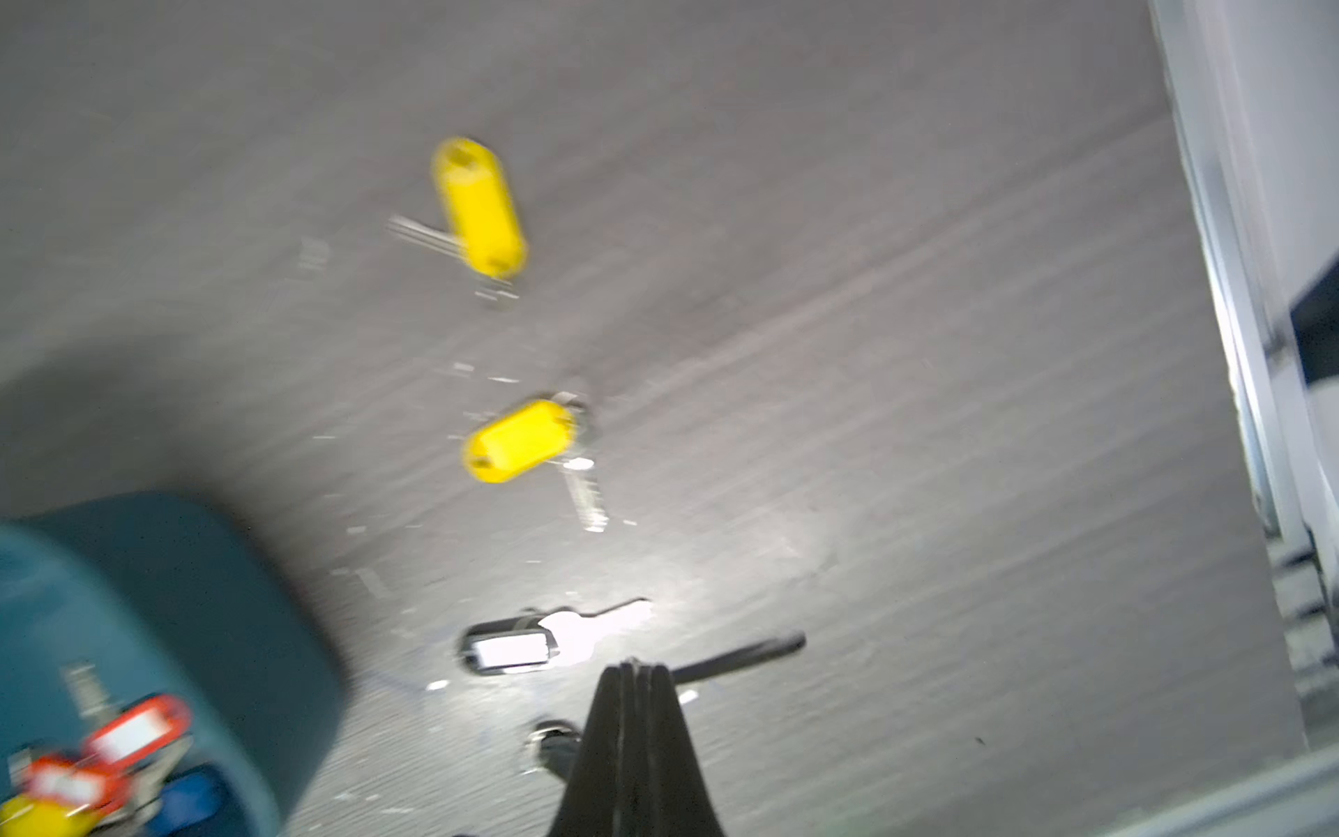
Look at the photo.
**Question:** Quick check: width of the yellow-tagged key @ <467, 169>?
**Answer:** 2.5 cm, roughly.

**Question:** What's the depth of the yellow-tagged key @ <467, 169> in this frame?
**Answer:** Maybe 18.5 cm.

